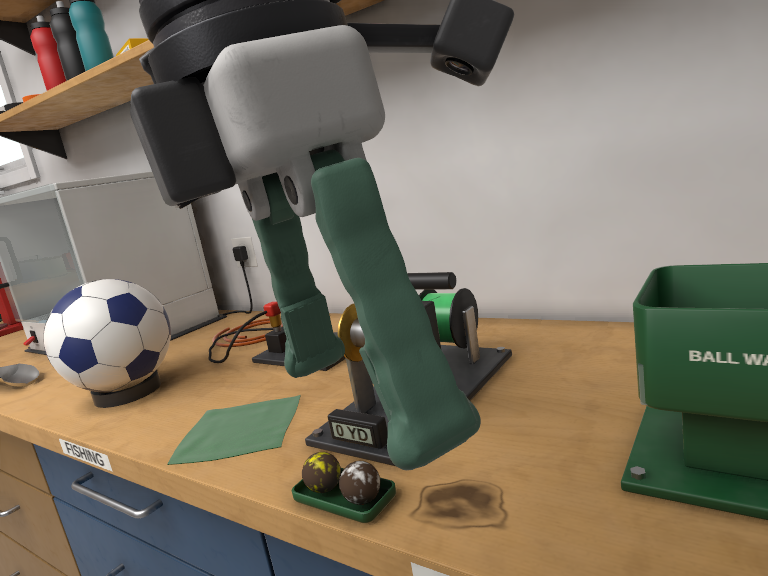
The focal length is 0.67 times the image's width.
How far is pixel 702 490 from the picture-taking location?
0.470m

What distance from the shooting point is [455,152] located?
3.320ft

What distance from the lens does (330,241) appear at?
0.513 ft

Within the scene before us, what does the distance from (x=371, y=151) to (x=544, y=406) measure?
2.184 feet

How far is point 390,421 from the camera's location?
0.161 meters

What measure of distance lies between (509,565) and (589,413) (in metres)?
0.270

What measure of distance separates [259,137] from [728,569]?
0.469m

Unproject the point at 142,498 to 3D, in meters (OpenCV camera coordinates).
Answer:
(-0.397, 0.346, 0.858)

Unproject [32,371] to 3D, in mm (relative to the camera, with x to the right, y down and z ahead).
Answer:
(-817, 194, 1214)

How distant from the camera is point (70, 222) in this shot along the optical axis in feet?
3.769

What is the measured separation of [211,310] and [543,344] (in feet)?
3.067

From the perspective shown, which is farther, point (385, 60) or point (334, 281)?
point (334, 281)

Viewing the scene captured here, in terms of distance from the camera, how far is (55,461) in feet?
3.407

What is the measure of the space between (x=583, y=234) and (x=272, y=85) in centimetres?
86.7

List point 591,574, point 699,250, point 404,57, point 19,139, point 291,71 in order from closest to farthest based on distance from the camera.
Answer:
point 291,71
point 591,574
point 699,250
point 404,57
point 19,139

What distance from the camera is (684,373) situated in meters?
0.455

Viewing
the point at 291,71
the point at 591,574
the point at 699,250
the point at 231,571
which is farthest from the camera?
the point at 699,250

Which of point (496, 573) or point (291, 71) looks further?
point (496, 573)

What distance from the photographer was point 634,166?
0.847m

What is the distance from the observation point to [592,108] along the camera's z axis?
33.74 inches

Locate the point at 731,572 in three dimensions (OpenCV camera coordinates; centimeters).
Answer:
(26.4, 21.6, 39.7)

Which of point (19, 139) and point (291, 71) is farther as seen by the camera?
point (19, 139)

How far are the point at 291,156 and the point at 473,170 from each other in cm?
89.2
